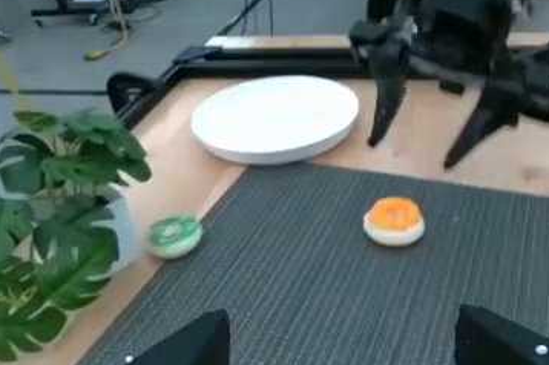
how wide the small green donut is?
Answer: Roughly 47 mm.
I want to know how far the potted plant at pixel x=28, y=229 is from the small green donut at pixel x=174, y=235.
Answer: Roughly 124 mm.
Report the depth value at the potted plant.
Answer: Roughly 330 mm.
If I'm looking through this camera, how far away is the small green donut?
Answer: Roughly 428 mm.
